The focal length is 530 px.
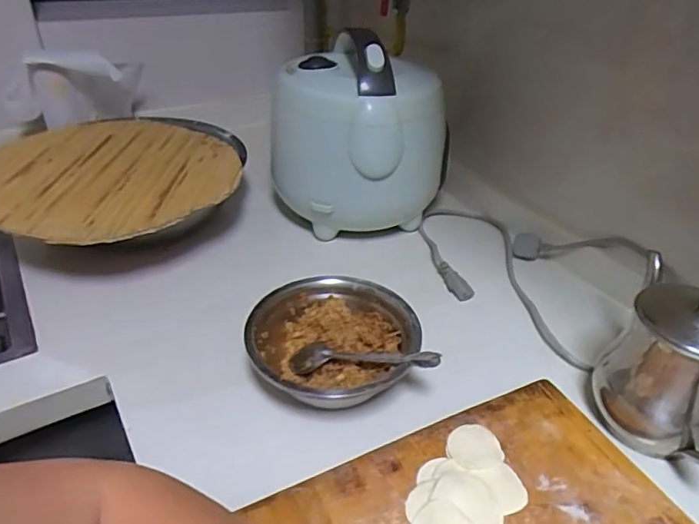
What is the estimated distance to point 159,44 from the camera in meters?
1.01

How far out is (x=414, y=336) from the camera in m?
0.55

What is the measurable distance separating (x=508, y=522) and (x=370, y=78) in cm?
51.2

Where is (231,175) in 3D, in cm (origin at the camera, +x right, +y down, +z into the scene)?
(-15.8, -11.7, 72.7)

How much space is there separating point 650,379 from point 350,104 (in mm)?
449

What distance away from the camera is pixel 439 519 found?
1.330 feet

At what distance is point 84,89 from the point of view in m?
0.88

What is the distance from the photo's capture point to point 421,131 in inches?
27.12

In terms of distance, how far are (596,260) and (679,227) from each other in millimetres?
482

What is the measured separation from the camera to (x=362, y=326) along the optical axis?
0.57 metres

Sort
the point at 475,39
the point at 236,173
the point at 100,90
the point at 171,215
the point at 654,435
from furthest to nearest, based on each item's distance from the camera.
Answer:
the point at 475,39, the point at 100,90, the point at 236,173, the point at 171,215, the point at 654,435

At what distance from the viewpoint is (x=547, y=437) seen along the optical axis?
48.7 cm

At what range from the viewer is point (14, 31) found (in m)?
0.79

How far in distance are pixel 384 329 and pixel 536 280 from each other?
10.37 inches

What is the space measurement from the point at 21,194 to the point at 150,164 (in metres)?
0.16

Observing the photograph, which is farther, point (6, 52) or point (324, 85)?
point (6, 52)

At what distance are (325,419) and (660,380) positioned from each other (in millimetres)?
312

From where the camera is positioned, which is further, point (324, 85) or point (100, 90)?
point (100, 90)

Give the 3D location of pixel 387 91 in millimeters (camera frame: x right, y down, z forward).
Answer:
(49, -215, 673)

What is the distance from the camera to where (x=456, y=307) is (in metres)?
0.69

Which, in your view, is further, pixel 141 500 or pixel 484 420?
pixel 484 420

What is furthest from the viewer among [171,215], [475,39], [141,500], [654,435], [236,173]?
[475,39]

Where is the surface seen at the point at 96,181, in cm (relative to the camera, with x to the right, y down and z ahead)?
(-32.2, -10.3, 69.7)
